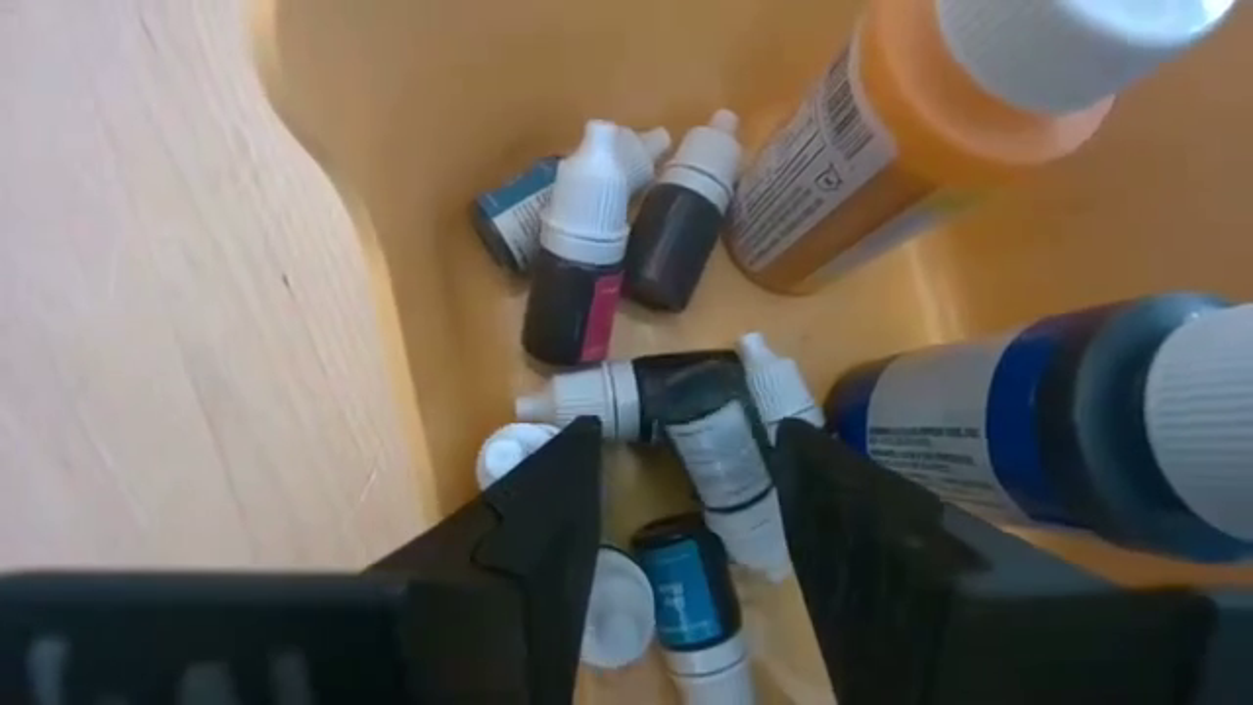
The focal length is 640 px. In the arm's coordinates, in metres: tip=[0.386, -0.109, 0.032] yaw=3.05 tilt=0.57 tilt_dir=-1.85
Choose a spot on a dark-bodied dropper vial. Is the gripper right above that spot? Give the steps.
Dark-bodied dropper vial: at (684, 400)
Where the gripper would land: (671, 460)
Error right in the image ≈ 0.002 m
Error up in the image ≈ 0.011 m
Image right, in the arm's axes = (cos(yaw), sin(yaw)) = (cos(3.05), sin(3.05)) = (-0.996, 0.091)
Image up, in the arm's axes = (-sin(yaw), cos(yaw)) = (-0.091, -0.996)
Move = error right × image right + error up × image up = 0.002 × (-0.996, 0.091) + 0.011 × (-0.091, -0.996) = (-0.003, -0.011) m
New position = tip + move = (0.386, -0.109) + (-0.003, -0.011) = (0.383, -0.120) m
Length of the move = √((-0.003)² + (-0.011)²) = 0.011 m
Lined up (within 0.02 m)? 0.011 < 0.02, so yes
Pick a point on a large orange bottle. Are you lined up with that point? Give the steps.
Large orange bottle: at (921, 136)
Where the gripper would land: (671, 460)
Error right in the image ≈ 0.025 m
Error up in the image ≈ 0.041 m
Image right, in the arm's axes = (cos(yaw), sin(yaw)) = (cos(3.05), sin(3.05)) = (-0.996, 0.091)
Image up, in the arm's axes = (-sin(yaw), cos(yaw)) = (-0.091, -0.996)
Move = error right × image right + error up × image up = 0.025 × (-0.996, 0.091) + 0.041 × (-0.091, -0.996) = (-0.029, -0.039) m
New position = tip + move = (0.386, -0.109) + (-0.029, -0.039) = (0.357, -0.148) m
Length of the move = √((-0.029)² + (-0.039)²) = 0.049 m
Lined up (within 0.02 m)? 0.049 ≥ 0.02, so no
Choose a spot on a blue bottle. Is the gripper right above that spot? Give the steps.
Blue bottle: at (1036, 441)
Where the gripper would land: (671, 460)
Error right in the image ≈ 0.044 m
Error up in the image ≈ 0.001 m
Image right, in the arm's axes = (cos(yaw), sin(yaw)) = (cos(3.05), sin(3.05)) = (-0.996, 0.091)
Image up, in the arm's axes = (-sin(yaw), cos(yaw)) = (-0.091, -0.996)
Move = error right × image right + error up × image up = 0.044 × (-0.996, 0.091) + 0.001 × (-0.091, -0.996) = (-0.044, 0.003) m
New position = tip + move = (0.386, -0.109) + (-0.044, 0.003) = (0.342, -0.106) m
Length of the move = √((-0.044)² + 0.003²) = 0.044 m
Lined up (within 0.02 m)? 0.044 ≥ 0.02, so no
